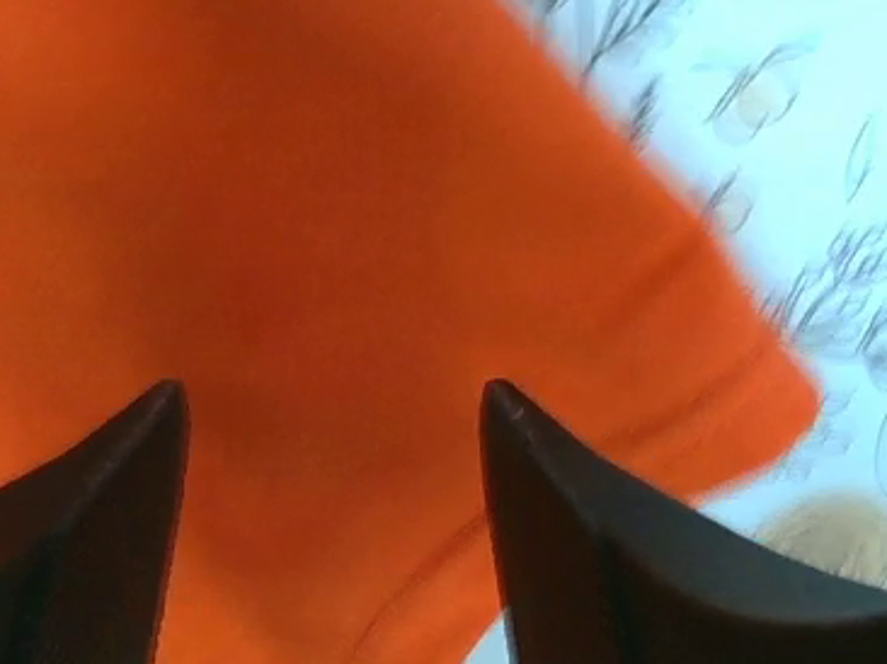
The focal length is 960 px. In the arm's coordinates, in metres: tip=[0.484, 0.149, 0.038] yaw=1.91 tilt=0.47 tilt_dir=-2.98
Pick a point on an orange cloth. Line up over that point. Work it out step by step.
Orange cloth: pixel (25, 66)
Going straight down, the gripper lands at: (323, 349)
Gap right in the picture ≈ -0.044 m
Gap up in the picture ≈ 0.049 m
Picture right, in the arm's axes = (cos(yaw), sin(yaw)) = (cos(1.91), sin(1.91)) = (-0.333, 0.943)
Picture up, in the arm's axes = (-sin(yaw), cos(yaw)) = (-0.943, -0.333)
Move = gap right * picture right + gap up * picture up = -0.044 * (-0.333, 0.943) + 0.049 * (-0.943, -0.333) = (-0.032, -0.058) m
Target = tip + move = (0.484, 0.149) + (-0.032, -0.058) = (0.452, 0.091) m
Length of the move = sqrt((-0.032)^2 + (-0.058)^2) = 0.066 m
Lined up to begin with (within 0.02 m)? 0.066 >= 0.02, so no
